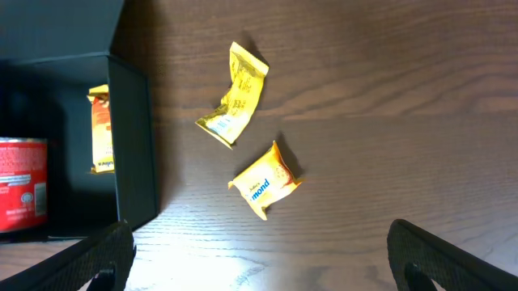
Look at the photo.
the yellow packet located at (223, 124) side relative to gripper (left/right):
left
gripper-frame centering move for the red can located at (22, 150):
left by 10.3 inches, down by 2.2 inches
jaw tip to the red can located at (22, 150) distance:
12.9 inches
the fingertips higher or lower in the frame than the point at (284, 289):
higher
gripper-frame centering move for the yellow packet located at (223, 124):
left by 1.5 inches, down by 1.2 inches
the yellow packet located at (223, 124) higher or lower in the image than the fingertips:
higher
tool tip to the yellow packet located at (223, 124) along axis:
8.0 inches
